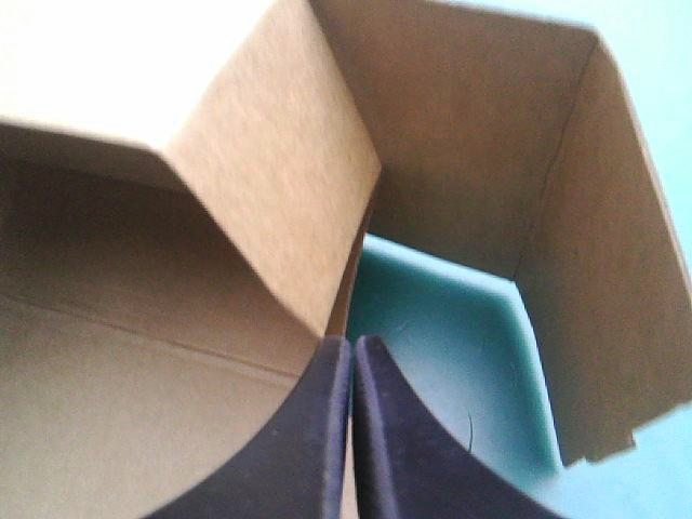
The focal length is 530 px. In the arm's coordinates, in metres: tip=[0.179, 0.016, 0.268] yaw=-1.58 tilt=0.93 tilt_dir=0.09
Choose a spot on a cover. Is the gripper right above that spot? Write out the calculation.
Cover: at (456, 195)
Where the gripper would land: (391, 489)
Gap right in the image ≈ 0.042 m
Gap up in the image ≈ 0.124 m
Image right, in the arm's axes = (cos(yaw), sin(yaw)) = (cos(-1.58), sin(-1.58)) = (-0.009, -1.000)
Image up, in the arm's axes = (-sin(yaw), cos(yaw)) = (1.000, -0.009)
Move = gap right * image right + gap up * image up = 0.042 * (-0.009, -1.000) + 0.124 * (1.000, -0.009) = (0.124, -0.043) m
Target = tip + move = (0.179, 0.016) + (0.124, -0.043) = (0.303, -0.027) m
Distance to move = sqrt(0.124^2 + (-0.043)^2) = 0.131 m
Lined up (within 0.02 m)? 0.131 >= 0.02, so no
